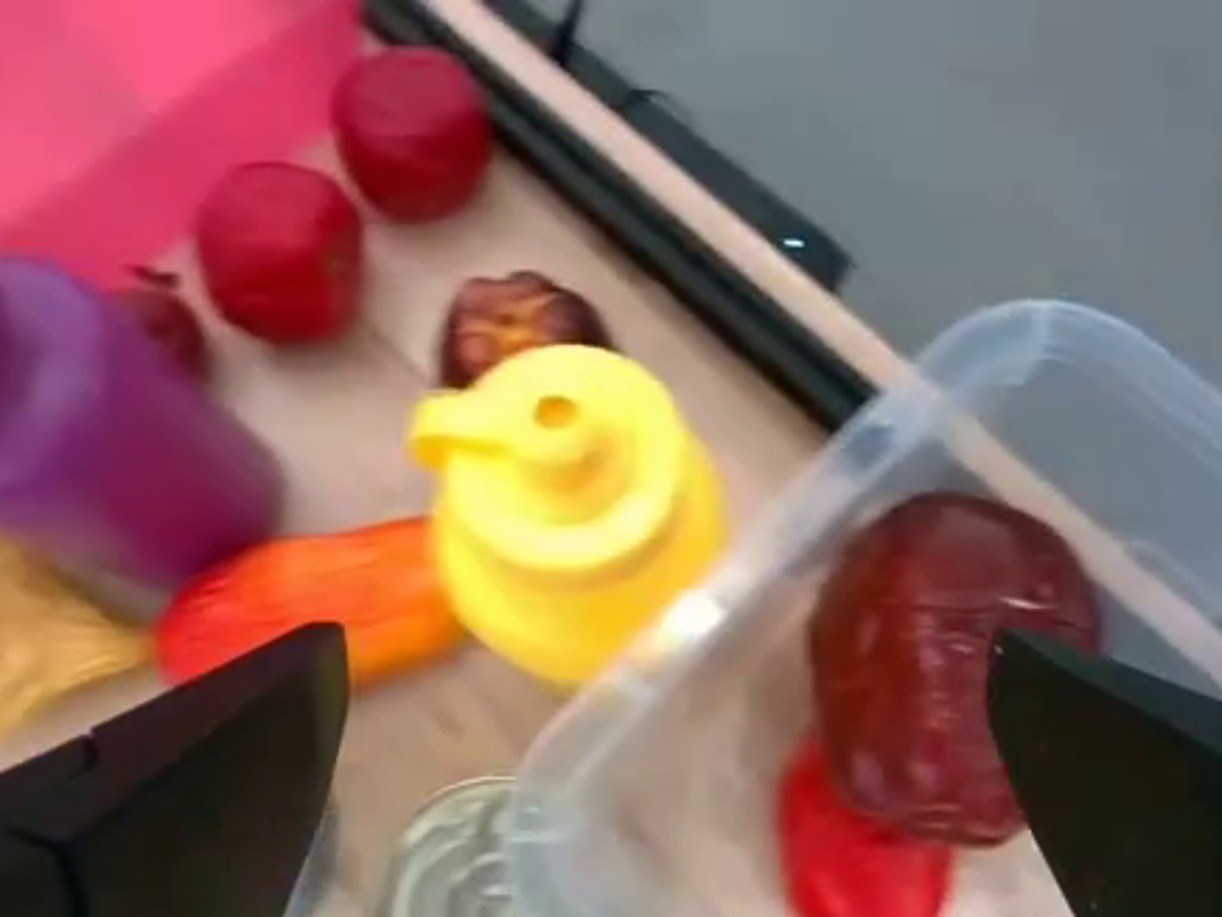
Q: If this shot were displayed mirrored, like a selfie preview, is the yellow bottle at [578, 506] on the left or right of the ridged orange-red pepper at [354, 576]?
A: left
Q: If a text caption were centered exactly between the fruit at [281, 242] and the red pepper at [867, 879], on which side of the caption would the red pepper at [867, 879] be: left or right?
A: right
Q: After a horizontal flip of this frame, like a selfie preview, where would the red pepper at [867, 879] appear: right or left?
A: left
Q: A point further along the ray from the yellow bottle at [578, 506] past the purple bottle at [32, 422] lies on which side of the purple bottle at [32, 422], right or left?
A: left
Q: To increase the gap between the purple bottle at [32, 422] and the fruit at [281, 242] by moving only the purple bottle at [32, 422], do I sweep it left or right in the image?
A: left
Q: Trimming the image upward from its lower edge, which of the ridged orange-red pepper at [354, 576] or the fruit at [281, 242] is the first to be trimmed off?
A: the ridged orange-red pepper
